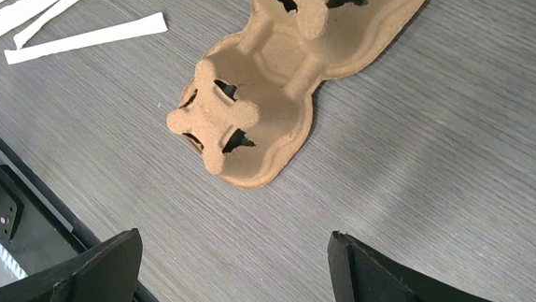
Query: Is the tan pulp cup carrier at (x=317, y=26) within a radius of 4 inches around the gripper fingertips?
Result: nope
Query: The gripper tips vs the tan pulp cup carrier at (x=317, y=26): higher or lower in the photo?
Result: lower
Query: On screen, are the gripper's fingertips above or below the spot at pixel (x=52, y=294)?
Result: above
